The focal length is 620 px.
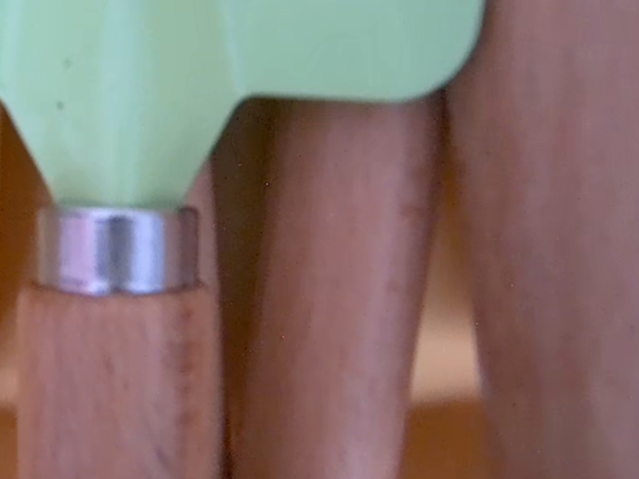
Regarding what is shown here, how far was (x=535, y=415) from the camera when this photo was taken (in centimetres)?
8.0

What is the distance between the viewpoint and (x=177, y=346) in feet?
0.201

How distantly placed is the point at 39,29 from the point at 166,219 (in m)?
0.023

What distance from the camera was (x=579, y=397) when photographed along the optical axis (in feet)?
0.256

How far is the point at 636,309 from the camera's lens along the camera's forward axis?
0.077 m

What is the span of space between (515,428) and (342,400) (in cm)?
1.9

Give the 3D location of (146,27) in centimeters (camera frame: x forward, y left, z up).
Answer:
(6.1, 1.7, 2.0)

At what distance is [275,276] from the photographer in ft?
0.279

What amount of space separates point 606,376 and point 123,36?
0.059 meters

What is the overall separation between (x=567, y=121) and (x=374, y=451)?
4.3cm

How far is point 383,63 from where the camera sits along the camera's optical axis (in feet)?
0.236

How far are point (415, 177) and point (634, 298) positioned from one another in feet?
0.079

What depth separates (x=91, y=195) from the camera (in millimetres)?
62

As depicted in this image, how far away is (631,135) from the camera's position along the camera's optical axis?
0.248ft

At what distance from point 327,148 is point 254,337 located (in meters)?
0.026

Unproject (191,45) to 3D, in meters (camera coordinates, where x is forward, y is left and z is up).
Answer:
(0.065, 0.013, 0.019)

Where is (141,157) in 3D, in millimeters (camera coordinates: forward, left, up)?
(63, 18, 8)

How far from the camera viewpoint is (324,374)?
8.5 cm
